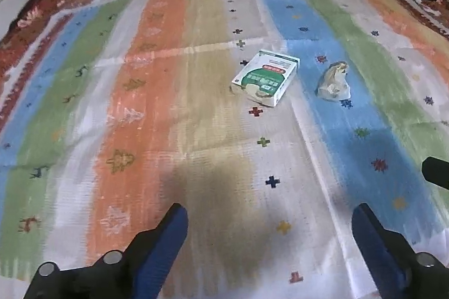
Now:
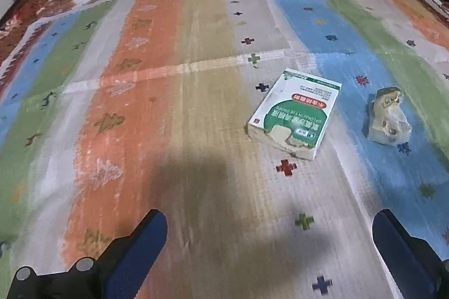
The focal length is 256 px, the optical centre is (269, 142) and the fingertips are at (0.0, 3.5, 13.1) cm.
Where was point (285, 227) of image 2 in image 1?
[250, 144]
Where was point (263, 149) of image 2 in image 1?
[241, 100]
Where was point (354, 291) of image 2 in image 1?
[295, 188]
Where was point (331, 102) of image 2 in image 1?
[289, 70]
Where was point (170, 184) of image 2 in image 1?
[177, 120]
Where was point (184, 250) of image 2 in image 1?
[183, 158]
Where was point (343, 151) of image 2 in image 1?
[297, 103]
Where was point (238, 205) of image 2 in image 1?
[221, 132]
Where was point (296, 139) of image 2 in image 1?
[262, 91]
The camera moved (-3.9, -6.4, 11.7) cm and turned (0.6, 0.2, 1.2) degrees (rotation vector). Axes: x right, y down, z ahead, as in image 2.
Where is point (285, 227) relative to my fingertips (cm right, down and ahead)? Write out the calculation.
Match in image 1: (250, 144)
Lens distortion: small
With the camera's turn undone = (250, 144) rotated by (-0.6, -0.2, -1.2) degrees = (249, 147)
Disparity in y = 147 - 227 = -80 px
Pixels from centre = 147 - 142 = 5 px
Depth = (focal length × move down - pixels from centre × move ahead) / disparity = (256 × (-6.4) - 5 × 11.7) / (-80) = (-1638.4 - 58.5) / (-80) = -1696.9 / (-80) = 21.2 cm
Right of the camera ≈ 1.4 cm
Down from the camera ≈ 7.3 cm
Offset = (right, down, depth) - fingertips = (1.4, 7.3, 21.2) - (0.0, 3.5, 13.1) = (1.4, 3.8, 8.1) cm
Would the fingertips close on that exact spot? no
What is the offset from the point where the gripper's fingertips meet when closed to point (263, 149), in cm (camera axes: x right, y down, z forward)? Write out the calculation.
Match in image 1: (241, 100)
Lens distortion: small
With the camera's turn undone = (241, 100) rotated by (-0.6, -0.2, -1.2) degrees = (239, 103)
Disparity in y = 103 - 149 = -46 px
Pixels from centre = 103 - 142 = -39 px
Depth = (focal length × move down - pixels from centre × move ahead) / disparity = (256 × (-6.4) - (-39) × 11.7) / (-46) = (-1638.4 - (-456.3)) / (-46) = -1182.1 / (-46) = 25.7 cm
Right of the camera = (x - centre x) × depth / focal length = (263 - 269) × 25.7 / 256 = -0.6 cm
Down from the camera = (y - centre y) × depth / focal length = (149 - 142) × 25.7 / 256 = 0.7 cm
Offset = (right, down, depth) - fingertips = (-0.6, 0.7, 25.7) - (0.0, 3.5, 13.1) = (-0.6, -2.8, 12.6) cm
Would the fingertips close on that exact spot? no
